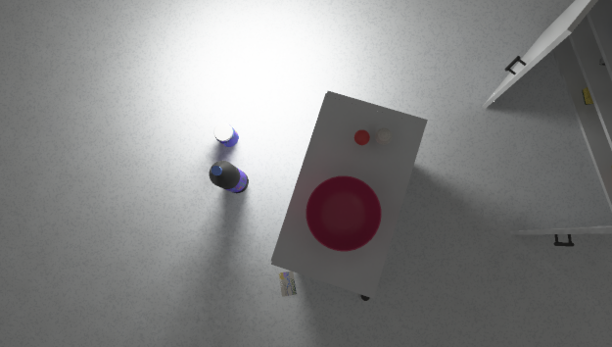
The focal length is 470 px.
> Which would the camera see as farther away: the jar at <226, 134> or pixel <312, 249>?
jar at <226, 134>
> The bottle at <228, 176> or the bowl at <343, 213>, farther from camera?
bottle
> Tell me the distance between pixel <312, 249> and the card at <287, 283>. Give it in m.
0.58
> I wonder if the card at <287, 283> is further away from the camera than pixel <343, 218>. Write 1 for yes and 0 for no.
1
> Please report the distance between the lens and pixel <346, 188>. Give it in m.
1.19
